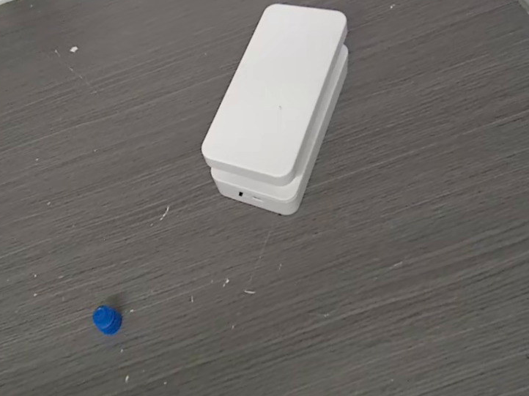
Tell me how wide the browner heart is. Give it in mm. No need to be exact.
This photo doesn't show any browner heart.

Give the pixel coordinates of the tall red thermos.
I can't see the tall red thermos here.

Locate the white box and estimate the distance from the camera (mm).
273,106, 343 millimeters

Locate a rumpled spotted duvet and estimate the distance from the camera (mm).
I'd need a view that shows the rumpled spotted duvet, and this one doesn't.

